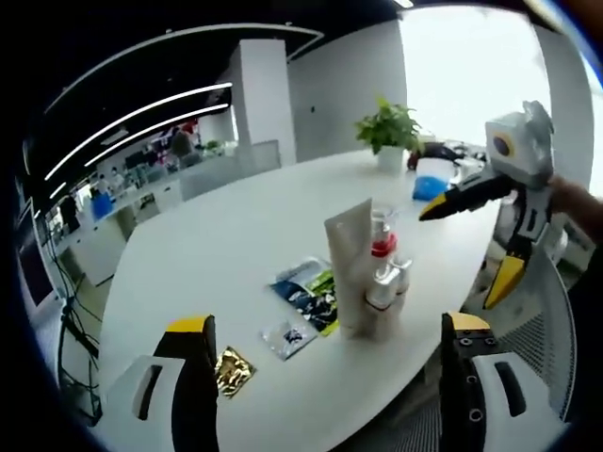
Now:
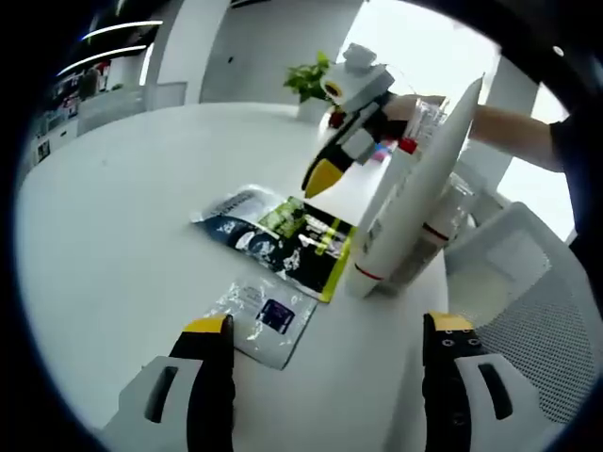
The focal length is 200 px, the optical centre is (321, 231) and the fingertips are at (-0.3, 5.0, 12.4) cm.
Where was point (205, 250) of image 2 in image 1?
[271, 303]
